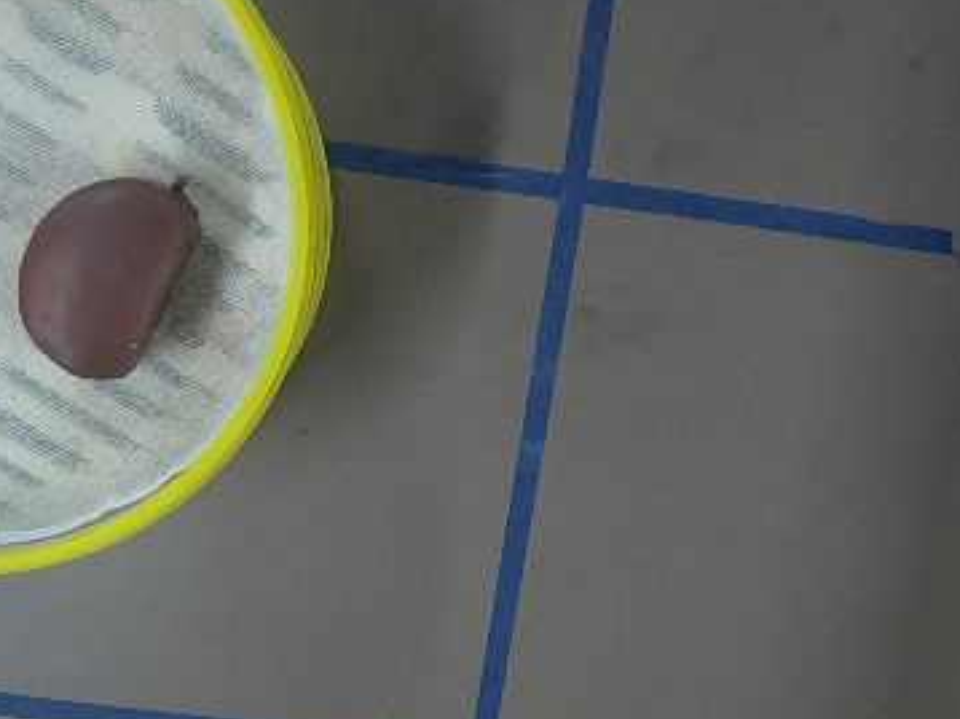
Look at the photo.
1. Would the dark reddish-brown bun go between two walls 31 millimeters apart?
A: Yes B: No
B
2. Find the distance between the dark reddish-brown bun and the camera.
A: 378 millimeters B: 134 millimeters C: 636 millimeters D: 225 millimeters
A
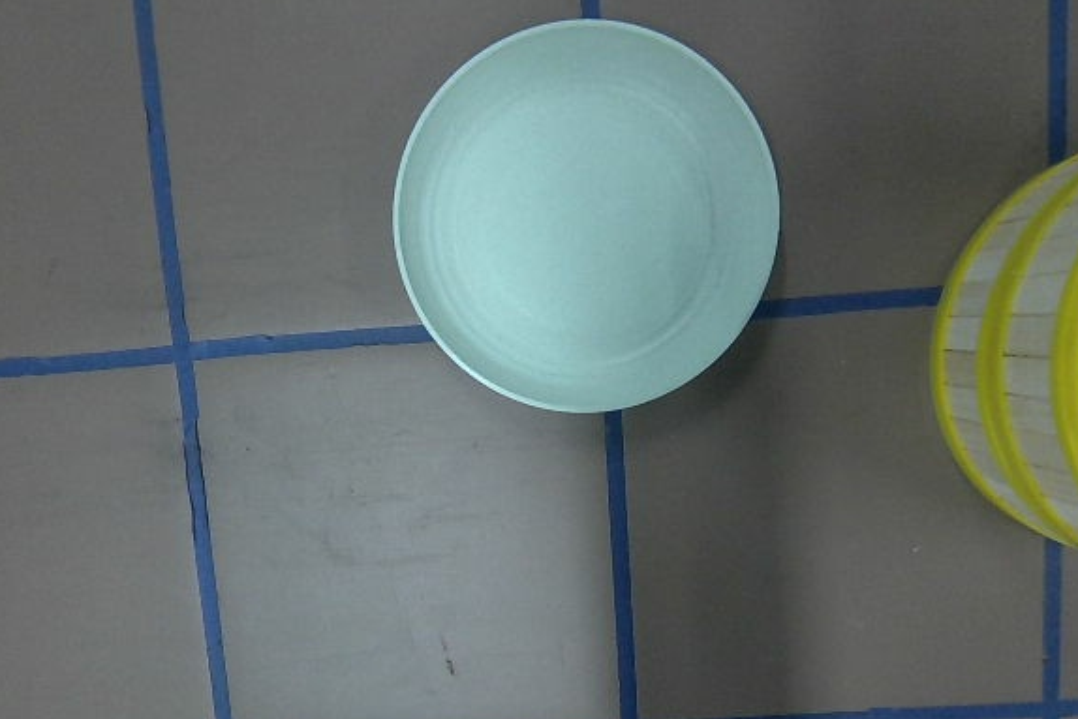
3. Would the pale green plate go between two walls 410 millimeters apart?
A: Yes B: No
A
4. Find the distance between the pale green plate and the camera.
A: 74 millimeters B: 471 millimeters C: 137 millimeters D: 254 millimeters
B
